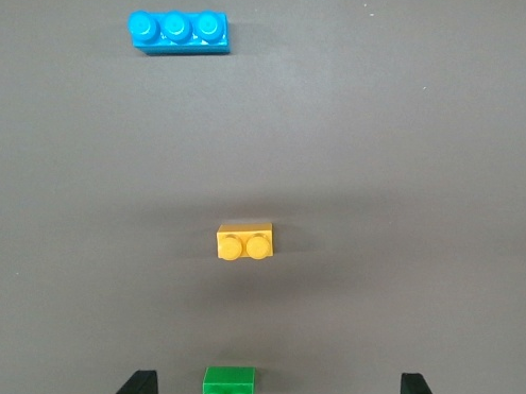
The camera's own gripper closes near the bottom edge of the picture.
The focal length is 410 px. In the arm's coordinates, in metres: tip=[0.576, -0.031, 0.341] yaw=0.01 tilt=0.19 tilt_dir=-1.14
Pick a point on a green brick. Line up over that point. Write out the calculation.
Green brick: at (226, 386)
Going straight down, the gripper lands at: (275, 204)
Error right in the image ≈ -0.070 m
Error up in the image ≈ -0.219 m
Image right, in the arm's axes = (cos(yaw), sin(yaw)) = (cos(0.01), sin(0.01)) = (1.000, 0.010)
Image up, in the arm's axes = (-sin(yaw), cos(yaw)) = (-0.010, 1.000)
Move = error right · image right + error up · image up = -0.070 · (1.000, 0.010) + (-0.219) · (-0.010, 1.000) = (-0.068, -0.220) m
Target = tip + move = (0.576, -0.031) + (-0.068, -0.220) = (0.508, -0.251) m
Distance to move = √((-0.068)² + (-0.220)²) = 0.230 m
Lined up before moving (within 0.02 m)? 0.230 ≥ 0.02, so no
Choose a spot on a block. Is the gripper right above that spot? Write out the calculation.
Block: at (174, 31)
Going straight down, the gripper lands at: (275, 204)
Error right in the image ≈ -0.091 m
Error up in the image ≈ 0.188 m
Image right, in the arm's axes = (cos(yaw), sin(yaw)) = (cos(0.01), sin(0.01)) = (1.000, 0.010)
Image up, in the arm's axes = (-sin(yaw), cos(yaw)) = (-0.010, 1.000)
Move = error right · image right + error up · image up = -0.091 · (1.000, 0.010) + 0.188 · (-0.010, 1.000) = (-0.093, 0.187) m
Target = tip + move = (0.576, -0.031) + (-0.093, 0.187) = (0.483, 0.156) m
Distance to move = √((-0.093)² + 0.187²) = 0.209 m
Lined up (within 0.02 m)? 0.209 ≥ 0.02, so no
